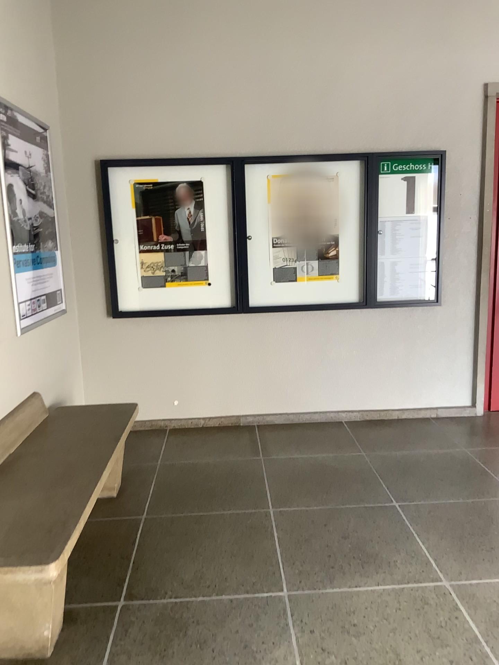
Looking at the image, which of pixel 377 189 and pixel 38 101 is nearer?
pixel 38 101

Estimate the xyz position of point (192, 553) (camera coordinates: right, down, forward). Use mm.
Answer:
(-271, 1039, 2588)

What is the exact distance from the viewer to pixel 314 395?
4340mm

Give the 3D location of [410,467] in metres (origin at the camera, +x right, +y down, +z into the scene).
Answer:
(0.99, 0.85, 3.43)

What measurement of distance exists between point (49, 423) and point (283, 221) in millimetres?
2135

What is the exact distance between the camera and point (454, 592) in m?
2.27

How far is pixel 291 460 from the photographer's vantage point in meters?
3.61

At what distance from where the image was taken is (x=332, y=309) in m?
4.22

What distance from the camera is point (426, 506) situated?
9.69ft

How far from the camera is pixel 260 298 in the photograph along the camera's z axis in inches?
164

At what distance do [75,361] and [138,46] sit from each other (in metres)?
2.23

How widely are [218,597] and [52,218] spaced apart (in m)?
2.49

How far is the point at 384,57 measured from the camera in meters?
3.91

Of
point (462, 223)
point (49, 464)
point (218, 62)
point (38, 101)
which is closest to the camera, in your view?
point (49, 464)

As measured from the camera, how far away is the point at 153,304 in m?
4.13

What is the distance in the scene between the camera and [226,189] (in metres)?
4.01

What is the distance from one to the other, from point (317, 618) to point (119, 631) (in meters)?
0.75

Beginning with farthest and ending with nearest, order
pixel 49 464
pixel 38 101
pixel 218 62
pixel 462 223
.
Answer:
pixel 462 223, pixel 218 62, pixel 38 101, pixel 49 464

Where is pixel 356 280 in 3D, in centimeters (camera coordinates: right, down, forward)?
(79, -38, 417)

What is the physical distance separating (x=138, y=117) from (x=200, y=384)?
1.99 m

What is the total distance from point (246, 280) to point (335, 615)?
8.22ft

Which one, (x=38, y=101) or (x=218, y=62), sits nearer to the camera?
(x=38, y=101)

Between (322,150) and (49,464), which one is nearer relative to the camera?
(49,464)
